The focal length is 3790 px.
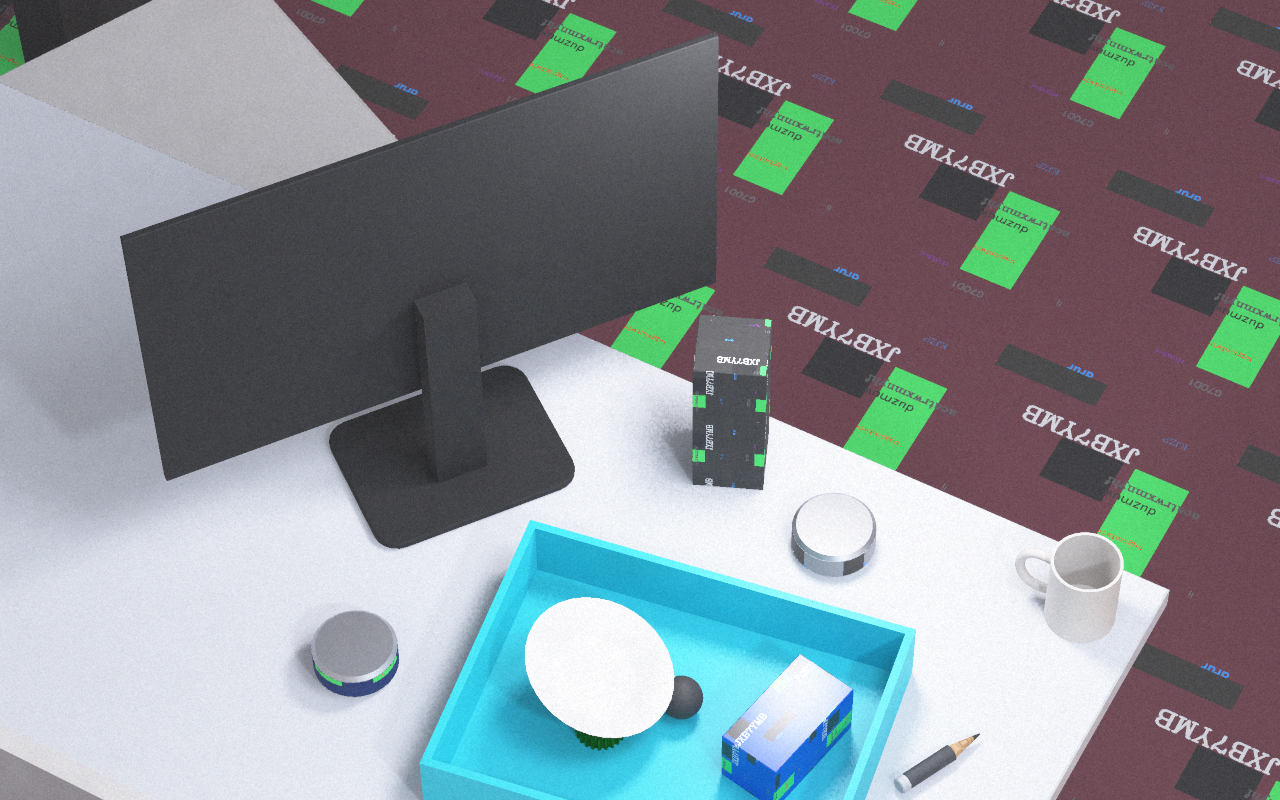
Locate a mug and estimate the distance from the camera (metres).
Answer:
(1078,585), 3.800 metres

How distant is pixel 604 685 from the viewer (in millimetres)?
3677

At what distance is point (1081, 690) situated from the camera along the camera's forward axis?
372.9 centimetres

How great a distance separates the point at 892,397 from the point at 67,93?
3.597 feet

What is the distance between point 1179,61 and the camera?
511.4cm

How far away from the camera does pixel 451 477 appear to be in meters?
3.88

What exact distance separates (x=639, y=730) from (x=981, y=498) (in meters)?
1.13

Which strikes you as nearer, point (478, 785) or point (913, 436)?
point (478, 785)

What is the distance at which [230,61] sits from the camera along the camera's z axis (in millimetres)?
4509

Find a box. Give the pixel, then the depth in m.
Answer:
(731,401), 3.765 m

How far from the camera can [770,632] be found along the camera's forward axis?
3761mm

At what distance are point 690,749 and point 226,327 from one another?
609 mm

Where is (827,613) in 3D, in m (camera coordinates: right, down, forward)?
(0.183, 0.208, 3.701)

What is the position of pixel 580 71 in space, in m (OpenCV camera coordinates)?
(-0.080, -0.443, 5.113)

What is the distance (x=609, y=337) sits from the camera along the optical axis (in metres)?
4.84

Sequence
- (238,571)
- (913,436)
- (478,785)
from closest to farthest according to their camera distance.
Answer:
(478,785)
(238,571)
(913,436)

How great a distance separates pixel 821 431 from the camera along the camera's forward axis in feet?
15.56

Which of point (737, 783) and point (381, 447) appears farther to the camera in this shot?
point (381, 447)

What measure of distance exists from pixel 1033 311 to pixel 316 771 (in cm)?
150.7
